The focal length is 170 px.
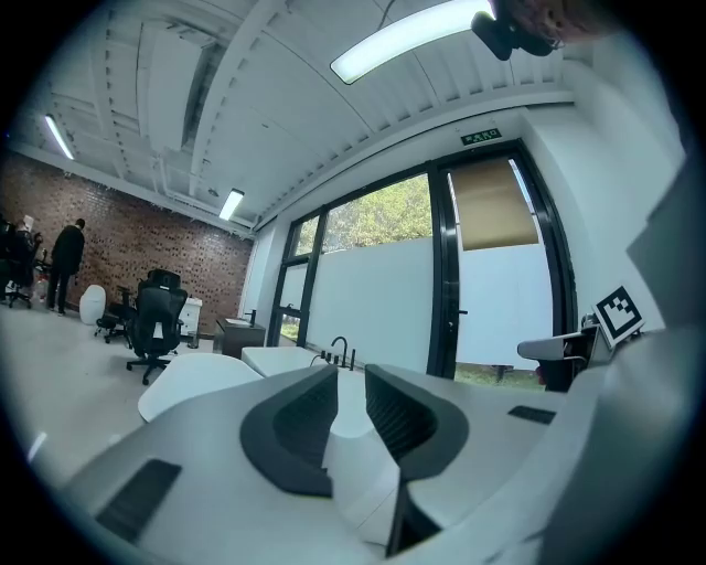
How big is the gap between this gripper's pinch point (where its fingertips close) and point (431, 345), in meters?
1.364

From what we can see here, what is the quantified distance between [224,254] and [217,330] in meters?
2.698

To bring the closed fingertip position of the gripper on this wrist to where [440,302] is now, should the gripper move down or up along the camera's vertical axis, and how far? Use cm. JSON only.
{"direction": "down", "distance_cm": 14.7}

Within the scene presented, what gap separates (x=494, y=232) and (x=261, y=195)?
13.111ft

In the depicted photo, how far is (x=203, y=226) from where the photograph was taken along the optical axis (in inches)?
130.03

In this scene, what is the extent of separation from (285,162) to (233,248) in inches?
114.58

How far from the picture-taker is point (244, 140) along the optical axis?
1.797m

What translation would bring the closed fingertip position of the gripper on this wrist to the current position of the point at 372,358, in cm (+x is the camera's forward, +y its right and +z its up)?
(150.4, 16.9, -76.3)

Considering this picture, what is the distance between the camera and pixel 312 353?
2.013m

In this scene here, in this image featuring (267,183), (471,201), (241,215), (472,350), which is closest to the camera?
(472,350)

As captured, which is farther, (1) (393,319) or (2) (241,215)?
(2) (241,215)

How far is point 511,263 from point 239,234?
17.863 feet

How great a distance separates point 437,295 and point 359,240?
49.53 inches

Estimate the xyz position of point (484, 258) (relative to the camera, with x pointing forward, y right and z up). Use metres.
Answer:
(1.186, 1.080, 0.166)

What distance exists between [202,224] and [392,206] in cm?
456.7

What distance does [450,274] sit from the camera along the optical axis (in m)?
1.336

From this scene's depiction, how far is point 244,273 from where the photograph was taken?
13.522 ft

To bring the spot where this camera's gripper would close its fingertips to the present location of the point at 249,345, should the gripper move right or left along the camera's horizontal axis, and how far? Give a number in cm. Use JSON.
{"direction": "left", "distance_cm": 130.8}

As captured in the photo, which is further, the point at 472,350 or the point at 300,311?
the point at 300,311

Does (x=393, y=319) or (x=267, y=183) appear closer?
(x=393, y=319)

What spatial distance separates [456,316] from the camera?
1.219 meters

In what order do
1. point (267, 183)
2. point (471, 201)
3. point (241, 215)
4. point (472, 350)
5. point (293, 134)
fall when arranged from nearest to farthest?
point (472, 350), point (471, 201), point (293, 134), point (267, 183), point (241, 215)

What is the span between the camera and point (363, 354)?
1.683m

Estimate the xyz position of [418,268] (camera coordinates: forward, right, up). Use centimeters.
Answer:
(157.4, 62.1, 9.7)

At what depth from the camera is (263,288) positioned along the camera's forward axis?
2.966 m

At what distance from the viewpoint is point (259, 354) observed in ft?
4.912

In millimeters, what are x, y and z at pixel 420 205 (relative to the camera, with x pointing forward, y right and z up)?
(1722, 738, 819)
